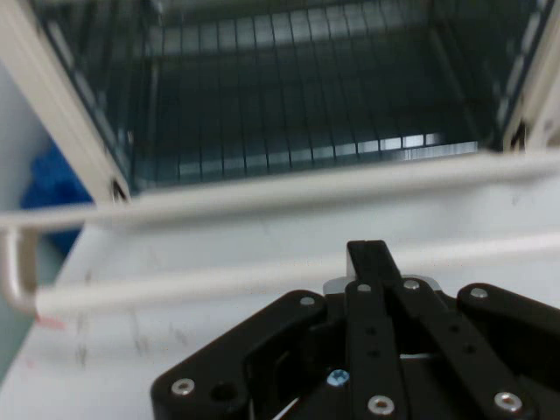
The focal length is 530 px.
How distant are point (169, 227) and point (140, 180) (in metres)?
0.07

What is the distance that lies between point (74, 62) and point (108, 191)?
0.12m

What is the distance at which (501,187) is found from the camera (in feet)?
1.92

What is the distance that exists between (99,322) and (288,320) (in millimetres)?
434

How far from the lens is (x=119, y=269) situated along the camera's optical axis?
0.56 m

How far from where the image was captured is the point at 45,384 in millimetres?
485

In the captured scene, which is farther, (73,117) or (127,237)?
(127,237)

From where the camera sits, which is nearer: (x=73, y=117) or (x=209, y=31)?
(x=73, y=117)

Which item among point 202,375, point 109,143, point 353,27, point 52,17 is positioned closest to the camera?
point 202,375

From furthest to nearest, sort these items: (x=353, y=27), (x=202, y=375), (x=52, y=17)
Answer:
(x=353, y=27) > (x=52, y=17) > (x=202, y=375)

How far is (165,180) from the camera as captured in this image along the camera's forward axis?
1.854 feet

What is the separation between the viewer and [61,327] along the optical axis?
1.704 feet

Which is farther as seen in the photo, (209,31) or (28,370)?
(209,31)

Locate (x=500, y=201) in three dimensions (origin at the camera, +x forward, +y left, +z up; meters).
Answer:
(0.575, -0.237, 0.008)

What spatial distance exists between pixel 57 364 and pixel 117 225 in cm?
16.2

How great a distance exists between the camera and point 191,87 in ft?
2.20

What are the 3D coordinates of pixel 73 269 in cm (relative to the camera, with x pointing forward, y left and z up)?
(56.6, 22.0, -6.4)

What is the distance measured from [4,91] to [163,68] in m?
0.19

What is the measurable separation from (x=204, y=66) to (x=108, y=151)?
253 mm

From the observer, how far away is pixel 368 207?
585 millimetres

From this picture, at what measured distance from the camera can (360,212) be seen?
0.58 meters

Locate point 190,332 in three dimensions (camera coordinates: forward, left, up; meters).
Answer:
(0.504, 0.086, -0.117)

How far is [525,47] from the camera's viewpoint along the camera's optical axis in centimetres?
47.2
